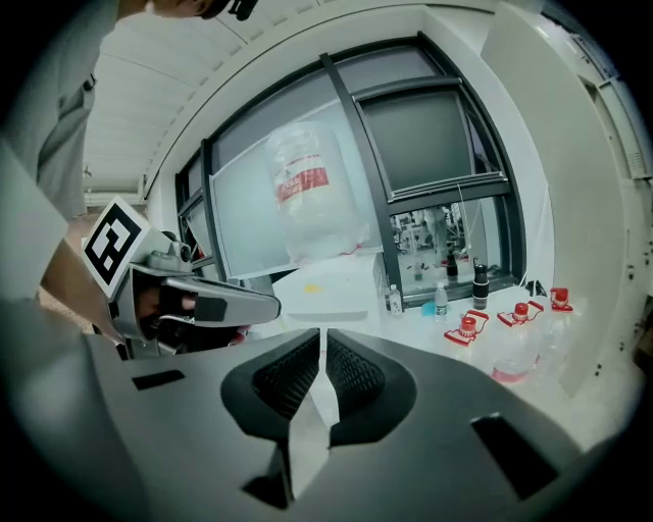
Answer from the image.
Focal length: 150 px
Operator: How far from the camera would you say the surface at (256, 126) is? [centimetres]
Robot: 118.8 centimetres.
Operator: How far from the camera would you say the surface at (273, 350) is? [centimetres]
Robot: 7.0 centimetres.
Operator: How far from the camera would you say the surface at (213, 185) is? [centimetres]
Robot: 145.2 centimetres.
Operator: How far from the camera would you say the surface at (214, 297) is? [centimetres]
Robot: 10.8 centimetres.
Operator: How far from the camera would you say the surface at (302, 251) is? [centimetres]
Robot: 47.0 centimetres.
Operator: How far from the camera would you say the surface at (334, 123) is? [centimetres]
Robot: 93.3 centimetres.
